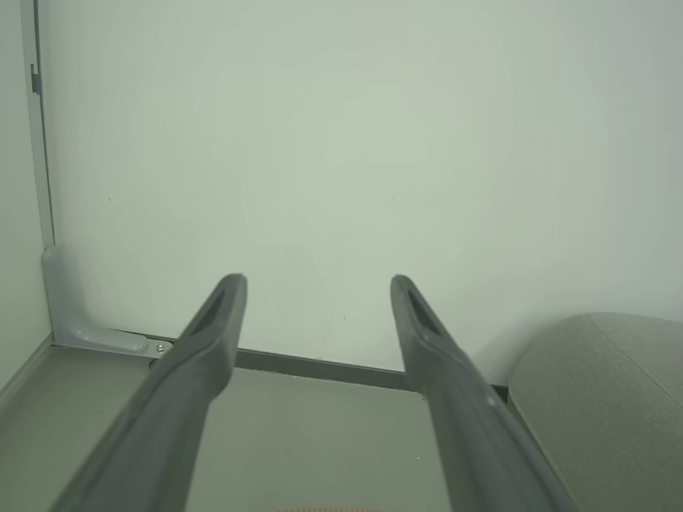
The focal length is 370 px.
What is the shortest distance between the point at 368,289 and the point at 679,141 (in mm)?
572

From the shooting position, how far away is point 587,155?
24.16 inches

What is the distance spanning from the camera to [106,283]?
66.5 centimetres

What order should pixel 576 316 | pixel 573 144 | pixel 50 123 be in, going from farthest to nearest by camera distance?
pixel 576 316, pixel 573 144, pixel 50 123

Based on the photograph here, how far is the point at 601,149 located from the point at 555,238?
0.16 m

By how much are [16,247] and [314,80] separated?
20.44 inches

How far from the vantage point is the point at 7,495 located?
431 millimetres

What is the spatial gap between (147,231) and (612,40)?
78.4cm

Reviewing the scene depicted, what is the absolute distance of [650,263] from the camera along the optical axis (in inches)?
28.45

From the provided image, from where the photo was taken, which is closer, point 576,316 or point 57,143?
point 57,143

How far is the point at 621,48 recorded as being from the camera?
53.8 centimetres

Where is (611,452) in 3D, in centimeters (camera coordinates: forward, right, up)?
(52.9, 40.1, -29.1)

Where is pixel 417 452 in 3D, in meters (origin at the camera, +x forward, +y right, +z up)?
(0.705, 0.153, -0.390)

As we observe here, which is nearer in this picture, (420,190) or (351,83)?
(351,83)

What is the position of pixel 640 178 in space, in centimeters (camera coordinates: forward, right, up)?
(63.9, 51.2, 13.3)

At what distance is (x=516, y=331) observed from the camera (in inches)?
31.20

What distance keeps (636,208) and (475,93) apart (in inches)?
14.89

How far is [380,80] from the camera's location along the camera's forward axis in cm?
53.9

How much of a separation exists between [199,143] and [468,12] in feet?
1.40

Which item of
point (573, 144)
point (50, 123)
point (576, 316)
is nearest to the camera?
point (50, 123)

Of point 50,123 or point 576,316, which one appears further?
point 576,316

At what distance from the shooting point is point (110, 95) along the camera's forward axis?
0.52 meters

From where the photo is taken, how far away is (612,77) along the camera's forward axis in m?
0.56
